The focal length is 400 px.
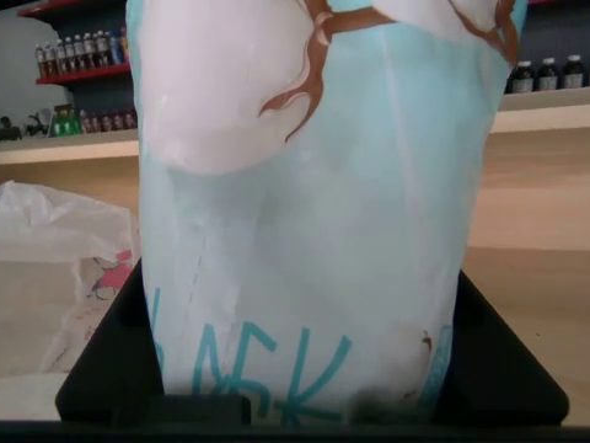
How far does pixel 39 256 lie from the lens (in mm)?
418

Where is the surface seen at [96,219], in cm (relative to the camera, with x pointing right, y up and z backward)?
(-22.7, 0.2, -43.9)

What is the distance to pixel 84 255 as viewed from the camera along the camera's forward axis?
1.462 feet

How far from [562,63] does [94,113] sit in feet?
7.778

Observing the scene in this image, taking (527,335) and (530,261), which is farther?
(530,261)

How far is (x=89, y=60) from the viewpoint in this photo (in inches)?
79.61

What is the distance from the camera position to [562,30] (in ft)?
5.379

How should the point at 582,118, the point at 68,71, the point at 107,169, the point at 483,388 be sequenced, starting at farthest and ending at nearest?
the point at 68,71 > the point at 107,169 > the point at 582,118 > the point at 483,388

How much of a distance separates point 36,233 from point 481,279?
1.599ft

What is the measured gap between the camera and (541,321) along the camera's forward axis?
382 millimetres

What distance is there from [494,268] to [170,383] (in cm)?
47.2

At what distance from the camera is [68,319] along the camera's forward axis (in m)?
0.430

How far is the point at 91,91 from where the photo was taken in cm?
226.6

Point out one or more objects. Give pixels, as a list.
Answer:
- pack [311, 211]

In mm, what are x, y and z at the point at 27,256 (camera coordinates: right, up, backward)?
(-293, -39, -413)

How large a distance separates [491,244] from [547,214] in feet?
0.222

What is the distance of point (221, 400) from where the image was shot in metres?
0.063

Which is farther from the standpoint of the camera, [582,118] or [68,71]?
[68,71]
